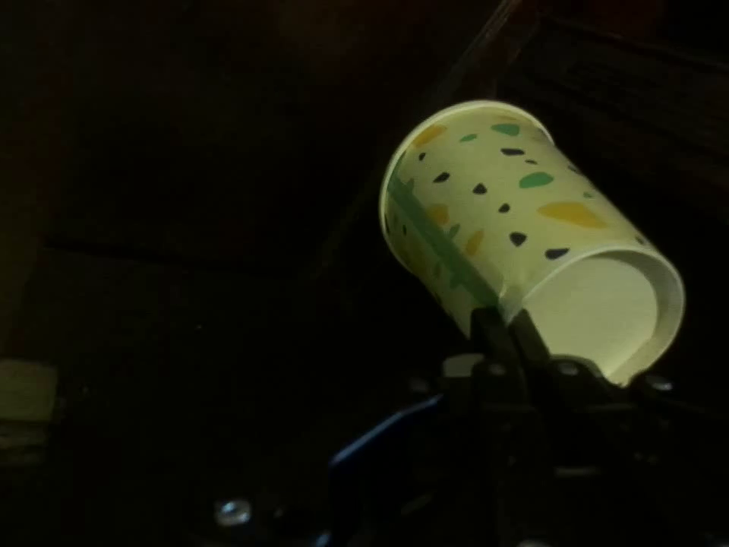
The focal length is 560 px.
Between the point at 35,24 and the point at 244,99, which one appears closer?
the point at 35,24

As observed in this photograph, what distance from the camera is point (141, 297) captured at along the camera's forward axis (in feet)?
0.896

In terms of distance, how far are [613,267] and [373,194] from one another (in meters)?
0.169

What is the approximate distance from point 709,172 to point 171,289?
0.244 metres

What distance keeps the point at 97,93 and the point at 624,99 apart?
0.227 meters

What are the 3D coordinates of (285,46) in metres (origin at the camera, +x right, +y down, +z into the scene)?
(-0.037, -0.107, 0.266)

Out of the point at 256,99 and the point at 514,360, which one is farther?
the point at 256,99

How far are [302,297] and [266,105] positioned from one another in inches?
4.31

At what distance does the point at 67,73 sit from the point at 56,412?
0.471 feet

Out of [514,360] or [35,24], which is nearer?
[514,360]

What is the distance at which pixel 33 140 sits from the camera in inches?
10.09

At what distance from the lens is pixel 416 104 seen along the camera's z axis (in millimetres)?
301

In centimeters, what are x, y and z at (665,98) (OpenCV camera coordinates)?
(11.8, -6.9, 21.0)

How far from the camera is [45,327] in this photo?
0.749 feet

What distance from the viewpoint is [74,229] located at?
0.925ft

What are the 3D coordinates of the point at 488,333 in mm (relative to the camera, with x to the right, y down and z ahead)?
(33, 16, 144)

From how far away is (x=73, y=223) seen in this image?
11.04 inches

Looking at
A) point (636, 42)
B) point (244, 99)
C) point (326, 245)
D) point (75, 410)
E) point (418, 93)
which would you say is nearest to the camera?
point (75, 410)

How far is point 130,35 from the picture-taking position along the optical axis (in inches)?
9.67

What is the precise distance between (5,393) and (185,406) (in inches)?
2.24

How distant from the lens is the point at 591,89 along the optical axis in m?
0.245

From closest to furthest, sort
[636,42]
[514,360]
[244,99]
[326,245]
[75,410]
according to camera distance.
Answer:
[514,360]
[75,410]
[636,42]
[244,99]
[326,245]

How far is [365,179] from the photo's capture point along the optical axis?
1.034ft
